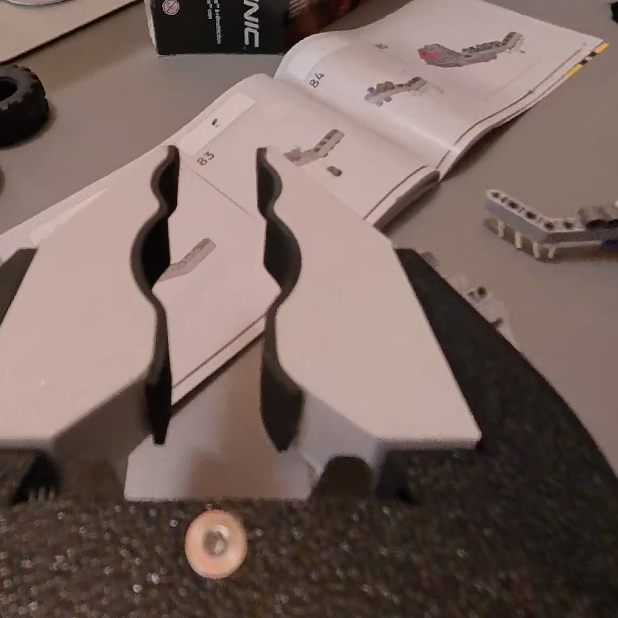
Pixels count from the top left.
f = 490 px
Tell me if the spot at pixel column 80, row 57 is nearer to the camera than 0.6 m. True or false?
true

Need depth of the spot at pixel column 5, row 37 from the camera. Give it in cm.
31.3

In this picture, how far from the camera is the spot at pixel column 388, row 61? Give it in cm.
29.8

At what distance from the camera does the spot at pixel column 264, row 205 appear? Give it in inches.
5.0

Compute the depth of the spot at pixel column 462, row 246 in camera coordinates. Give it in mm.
248

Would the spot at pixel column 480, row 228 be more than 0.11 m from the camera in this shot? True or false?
true

